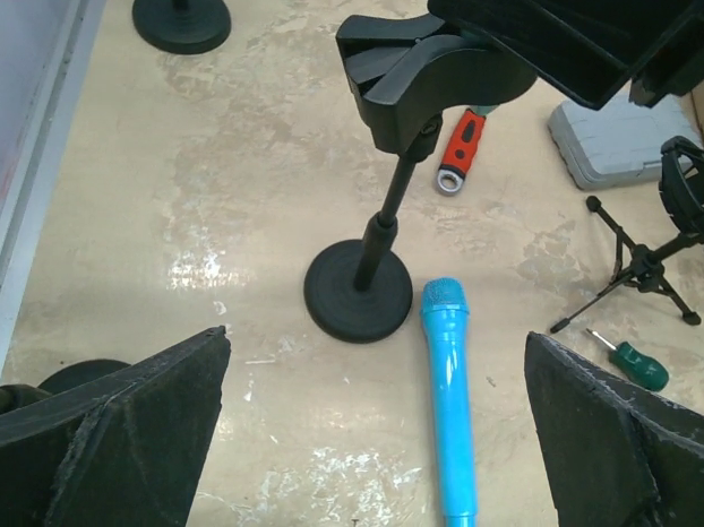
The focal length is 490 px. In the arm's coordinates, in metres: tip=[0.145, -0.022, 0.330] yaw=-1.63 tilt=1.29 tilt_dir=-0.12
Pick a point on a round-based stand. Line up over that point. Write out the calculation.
Round-based stand: at (361, 317)
Where the gripper would land: (313, 439)
Error right in the picture: about 0.037 m
Error up in the picture: about 0.111 m
Picture right, in the arm's axes = (cos(yaw), sin(yaw)) = (cos(-1.63), sin(-1.63)) = (-0.059, -0.998)
Picture up, in the arm's axes = (-sin(yaw), cos(yaw)) = (0.998, -0.059)
Move = error right * picture right + error up * picture up = 0.037 * (-0.059, -0.998) + 0.111 * (0.998, -0.059) = (0.109, -0.043) m
Target = tip + move = (0.145, -0.022) + (0.109, -0.043) = (0.254, -0.065) m
Distance to move = sqrt(0.109^2 + (-0.043)^2) = 0.117 m
Lined up already (within 0.02 m)? 0.117 >= 0.02, so no
